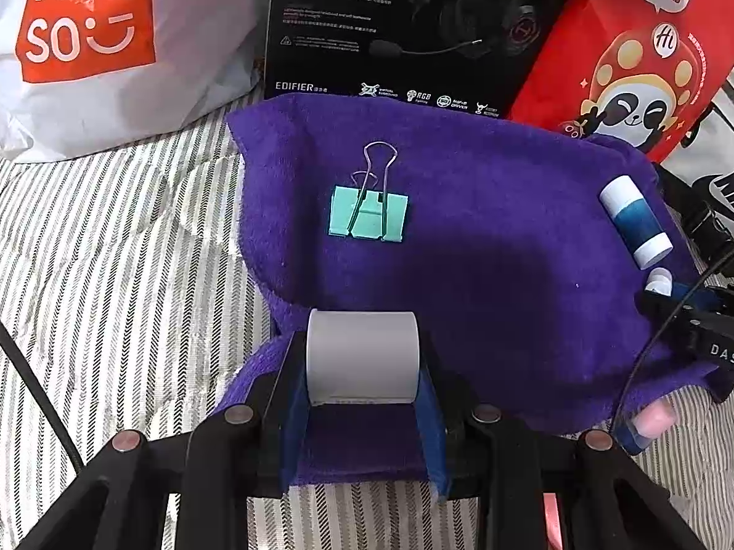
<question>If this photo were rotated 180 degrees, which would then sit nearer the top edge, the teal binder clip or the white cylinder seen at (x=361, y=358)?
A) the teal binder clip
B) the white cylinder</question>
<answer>B)</answer>
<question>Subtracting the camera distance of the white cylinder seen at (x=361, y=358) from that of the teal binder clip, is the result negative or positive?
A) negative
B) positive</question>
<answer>B)</answer>
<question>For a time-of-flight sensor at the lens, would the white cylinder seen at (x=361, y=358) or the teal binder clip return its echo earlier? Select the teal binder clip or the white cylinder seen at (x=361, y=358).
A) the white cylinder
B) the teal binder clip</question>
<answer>A)</answer>
